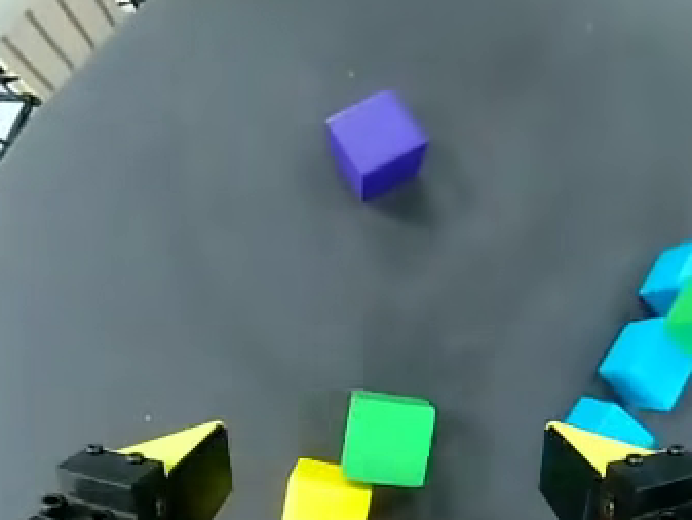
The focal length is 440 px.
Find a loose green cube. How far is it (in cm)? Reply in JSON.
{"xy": [391, 434], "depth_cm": 14.0}
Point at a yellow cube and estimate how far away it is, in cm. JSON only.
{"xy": [329, 510], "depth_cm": 13.4}
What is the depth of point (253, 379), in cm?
16.8
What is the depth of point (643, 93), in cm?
21.6
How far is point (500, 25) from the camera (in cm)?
21.3
